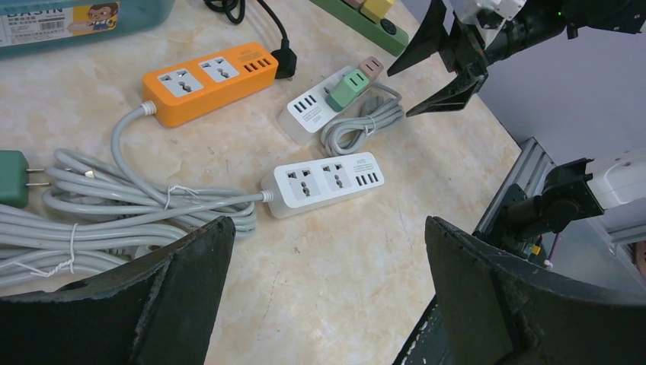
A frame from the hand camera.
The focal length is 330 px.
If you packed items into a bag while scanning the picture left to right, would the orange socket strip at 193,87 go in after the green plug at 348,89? No
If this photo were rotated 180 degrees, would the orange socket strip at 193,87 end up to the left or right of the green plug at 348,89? Right
